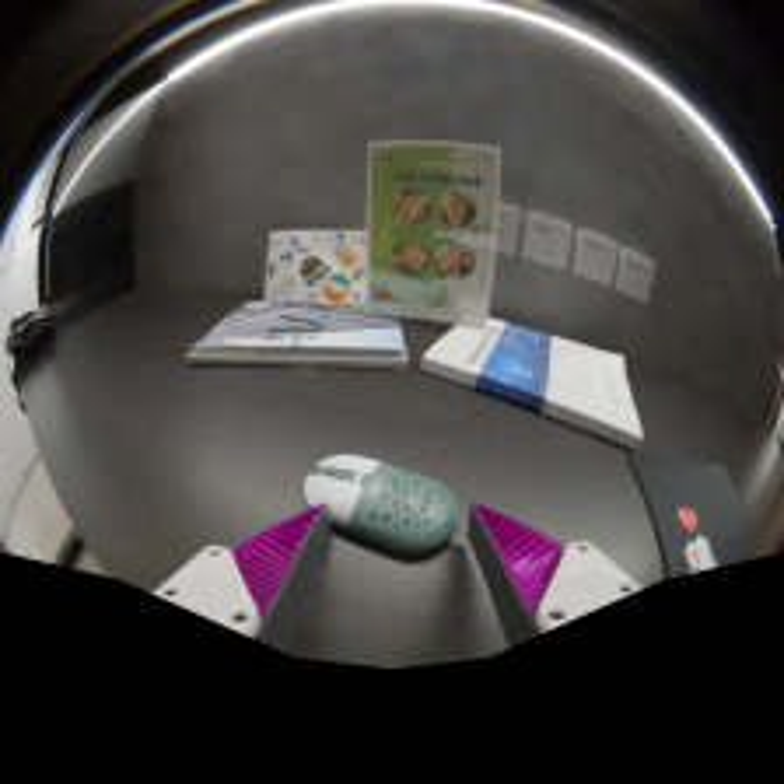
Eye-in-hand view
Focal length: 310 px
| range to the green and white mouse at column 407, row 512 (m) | 0.168 |
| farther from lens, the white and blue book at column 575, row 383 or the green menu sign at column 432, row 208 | green menu sign |
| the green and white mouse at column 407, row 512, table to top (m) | 0.040 |
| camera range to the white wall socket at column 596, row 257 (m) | 0.429 |
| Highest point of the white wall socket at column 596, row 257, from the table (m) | 0.230 |
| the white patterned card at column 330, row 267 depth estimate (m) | 0.536 |
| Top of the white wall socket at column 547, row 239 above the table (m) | 0.231 |
